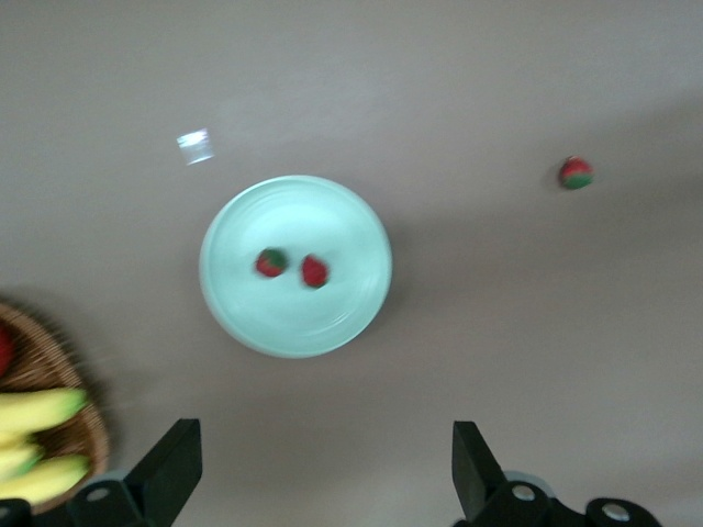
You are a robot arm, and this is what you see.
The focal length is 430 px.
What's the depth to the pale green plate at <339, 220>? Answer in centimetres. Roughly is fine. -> 46 centimetres
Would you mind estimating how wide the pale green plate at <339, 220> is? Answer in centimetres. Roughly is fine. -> 20 centimetres
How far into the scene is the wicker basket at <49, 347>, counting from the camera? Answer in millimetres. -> 436 millimetres
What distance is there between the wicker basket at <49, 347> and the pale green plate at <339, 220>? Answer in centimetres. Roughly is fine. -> 33 centimetres
